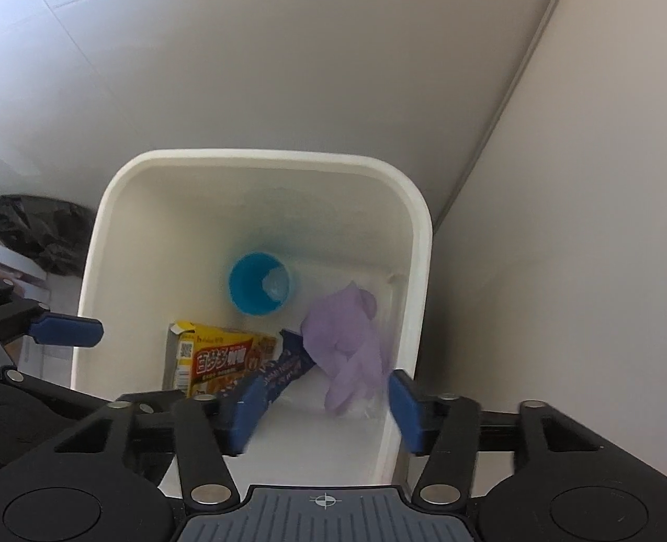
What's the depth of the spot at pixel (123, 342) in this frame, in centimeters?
The depth is 24.6 cm.
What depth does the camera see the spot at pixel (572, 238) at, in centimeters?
Estimated at 18.6 cm.
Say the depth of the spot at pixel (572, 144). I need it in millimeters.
Close to 184 mm.
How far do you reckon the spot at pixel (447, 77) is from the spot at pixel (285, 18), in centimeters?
I'd say 11.9 cm.
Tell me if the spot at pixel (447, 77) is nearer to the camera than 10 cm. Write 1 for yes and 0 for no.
0
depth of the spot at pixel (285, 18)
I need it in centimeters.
It's about 20.9 cm away.
